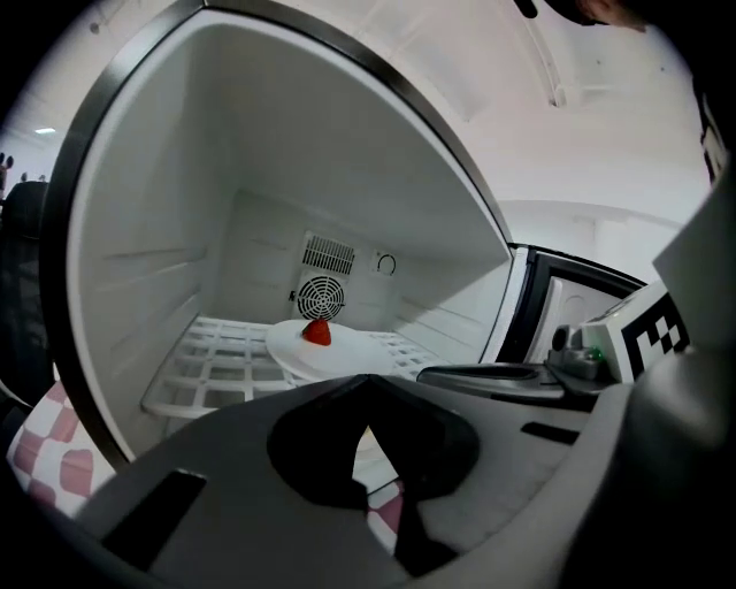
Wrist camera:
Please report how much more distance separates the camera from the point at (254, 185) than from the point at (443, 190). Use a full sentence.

From the camera, the point at (254, 185) is more distant than the point at (443, 190) by 0.049m.

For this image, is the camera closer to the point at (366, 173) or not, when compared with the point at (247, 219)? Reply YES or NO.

YES

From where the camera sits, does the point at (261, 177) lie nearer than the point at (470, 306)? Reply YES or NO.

YES

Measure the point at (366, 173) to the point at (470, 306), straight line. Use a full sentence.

The segment joining the point at (366, 173) and the point at (470, 306) has a length of 0.243m.

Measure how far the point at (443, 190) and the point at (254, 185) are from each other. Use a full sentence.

The vector from the point at (443, 190) to the point at (254, 185) has a length of 0.208m.

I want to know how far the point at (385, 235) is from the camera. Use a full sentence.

Seen from the camera, the point at (385, 235) lies at a depth of 0.273m.

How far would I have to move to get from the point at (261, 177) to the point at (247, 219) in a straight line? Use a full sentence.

The real-world distance between the point at (261, 177) and the point at (247, 219) is approximately 0.071m.

